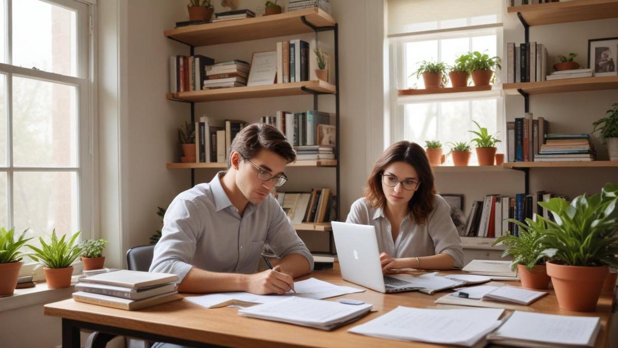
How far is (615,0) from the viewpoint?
2629mm

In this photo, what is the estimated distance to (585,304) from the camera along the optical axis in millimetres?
1454

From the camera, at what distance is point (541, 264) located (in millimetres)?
1740

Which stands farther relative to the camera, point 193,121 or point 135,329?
point 193,121

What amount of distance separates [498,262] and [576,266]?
0.79 metres

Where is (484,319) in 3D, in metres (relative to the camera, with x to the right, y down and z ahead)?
(0.42, 0.35, 1.34)

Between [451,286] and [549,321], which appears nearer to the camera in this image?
[549,321]

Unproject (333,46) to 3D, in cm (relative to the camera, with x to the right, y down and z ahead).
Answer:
(16, -80, 347)

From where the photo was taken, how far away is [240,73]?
3562 millimetres

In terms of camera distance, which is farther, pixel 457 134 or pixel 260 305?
pixel 457 134

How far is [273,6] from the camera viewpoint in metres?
3.43

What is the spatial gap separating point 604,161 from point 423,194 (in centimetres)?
103

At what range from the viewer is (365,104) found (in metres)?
3.37

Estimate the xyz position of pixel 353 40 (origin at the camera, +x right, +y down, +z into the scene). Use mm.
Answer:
(274, -817, 3414)

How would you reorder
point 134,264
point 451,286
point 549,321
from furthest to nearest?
point 134,264 → point 451,286 → point 549,321

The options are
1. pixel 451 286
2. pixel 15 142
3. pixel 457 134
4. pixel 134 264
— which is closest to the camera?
pixel 451 286

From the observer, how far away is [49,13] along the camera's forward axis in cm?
305

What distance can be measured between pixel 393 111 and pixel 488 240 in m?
0.99

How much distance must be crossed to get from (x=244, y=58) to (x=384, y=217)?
5.73ft

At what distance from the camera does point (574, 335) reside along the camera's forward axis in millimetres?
1182

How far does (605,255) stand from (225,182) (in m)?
1.28

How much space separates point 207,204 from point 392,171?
2.83 ft

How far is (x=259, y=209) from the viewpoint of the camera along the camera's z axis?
86.0 inches
